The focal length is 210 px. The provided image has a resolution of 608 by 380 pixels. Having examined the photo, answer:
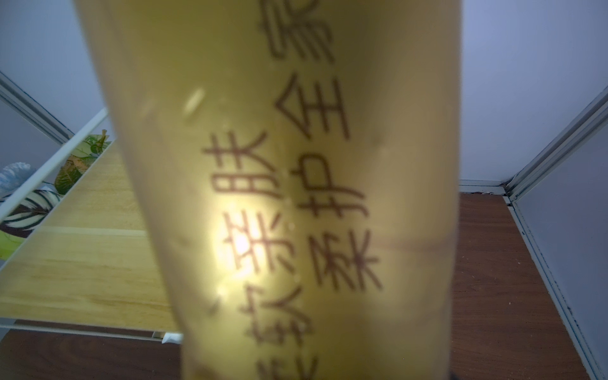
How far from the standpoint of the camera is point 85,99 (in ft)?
1.585

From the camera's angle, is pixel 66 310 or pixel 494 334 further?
pixel 494 334

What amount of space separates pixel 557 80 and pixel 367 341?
56.6 centimetres

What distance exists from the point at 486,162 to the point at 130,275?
0.682 metres

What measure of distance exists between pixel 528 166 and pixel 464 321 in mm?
393

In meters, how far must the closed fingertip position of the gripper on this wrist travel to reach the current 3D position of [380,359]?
0.037

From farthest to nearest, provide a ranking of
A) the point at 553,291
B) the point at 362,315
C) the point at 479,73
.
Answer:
the point at 553,291
the point at 479,73
the point at 362,315

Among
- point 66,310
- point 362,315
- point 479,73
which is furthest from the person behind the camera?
point 479,73

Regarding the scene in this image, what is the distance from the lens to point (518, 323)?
39.8 cm

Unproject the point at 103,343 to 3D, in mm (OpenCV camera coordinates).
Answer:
(-424, 286, 428)

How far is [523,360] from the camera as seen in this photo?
0.367 metres

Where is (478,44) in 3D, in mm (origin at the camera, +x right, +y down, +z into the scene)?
(264, -220, 340)

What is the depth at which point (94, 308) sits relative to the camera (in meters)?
0.131

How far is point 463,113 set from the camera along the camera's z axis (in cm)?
43.5

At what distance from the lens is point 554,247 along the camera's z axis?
0.478 meters

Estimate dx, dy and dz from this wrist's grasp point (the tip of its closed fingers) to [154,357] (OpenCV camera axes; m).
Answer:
(-0.312, 0.247, 0.313)

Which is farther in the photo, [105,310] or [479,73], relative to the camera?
[479,73]

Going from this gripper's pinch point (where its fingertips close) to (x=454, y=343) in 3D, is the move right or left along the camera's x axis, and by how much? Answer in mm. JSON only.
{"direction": "right", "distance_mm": 252}

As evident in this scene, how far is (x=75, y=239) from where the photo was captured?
15.8 cm

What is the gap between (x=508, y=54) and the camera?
1.141ft

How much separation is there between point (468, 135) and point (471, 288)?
0.305 metres

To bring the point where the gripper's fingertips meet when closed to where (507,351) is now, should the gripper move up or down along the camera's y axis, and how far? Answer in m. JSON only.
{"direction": "down", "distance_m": 0.215}

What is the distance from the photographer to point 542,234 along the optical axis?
19.89 inches

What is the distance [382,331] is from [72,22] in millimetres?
631

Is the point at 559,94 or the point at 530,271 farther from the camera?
the point at 530,271

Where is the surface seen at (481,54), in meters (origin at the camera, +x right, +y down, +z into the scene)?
(0.278, -0.210, 0.350)

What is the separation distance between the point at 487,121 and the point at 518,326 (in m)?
0.375
